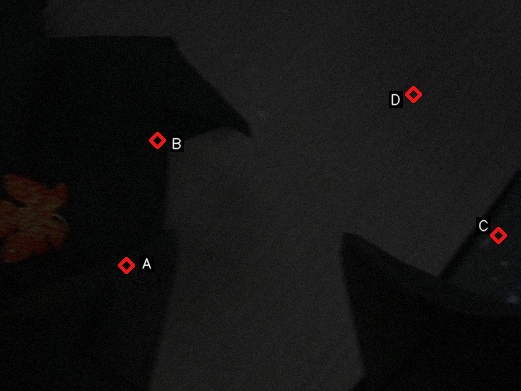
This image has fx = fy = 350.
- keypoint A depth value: 4.1 inches.
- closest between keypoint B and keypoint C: Keypoint B.
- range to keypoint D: 10.4 inches.
